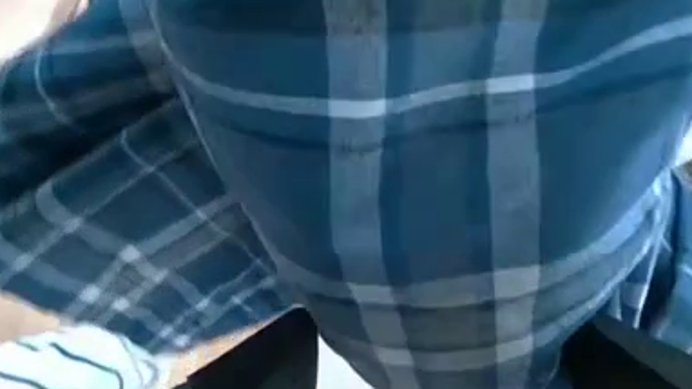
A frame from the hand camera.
The displacement from the fingertips to the hanging plaid cloth @ (x=415, y=214) in the end-effector frame is 0.7cm left, 3.1cm up and 2.3cm back.
